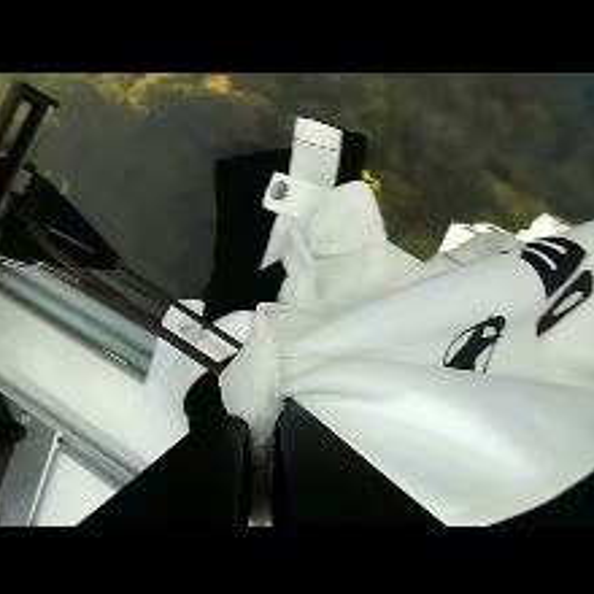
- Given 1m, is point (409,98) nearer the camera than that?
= Yep.
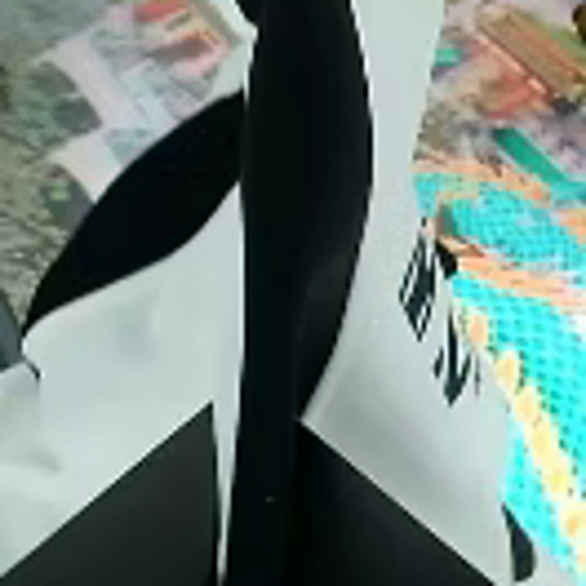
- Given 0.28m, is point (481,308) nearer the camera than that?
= Nope.
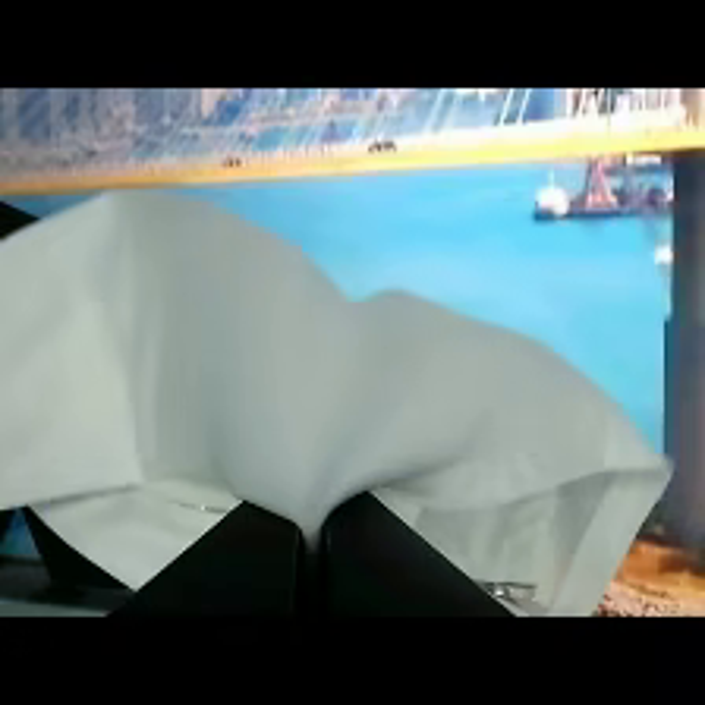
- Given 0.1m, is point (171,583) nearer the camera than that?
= Nope.
